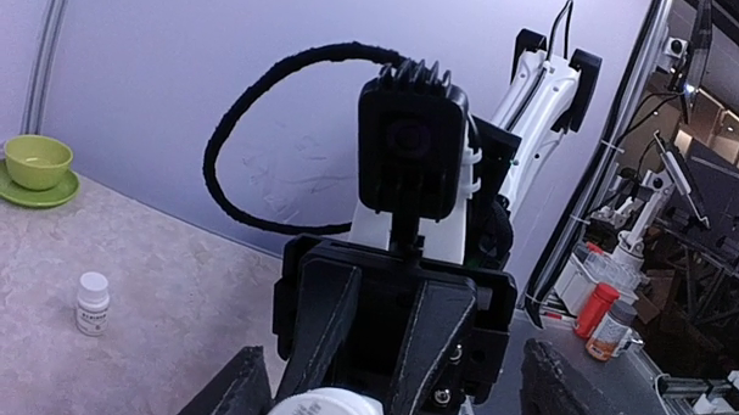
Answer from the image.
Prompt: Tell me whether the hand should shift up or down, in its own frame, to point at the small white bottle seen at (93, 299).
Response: down

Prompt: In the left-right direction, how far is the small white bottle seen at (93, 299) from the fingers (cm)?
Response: 27.6 centimeters left

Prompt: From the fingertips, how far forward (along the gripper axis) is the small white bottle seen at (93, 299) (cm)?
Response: 16.4 centimeters

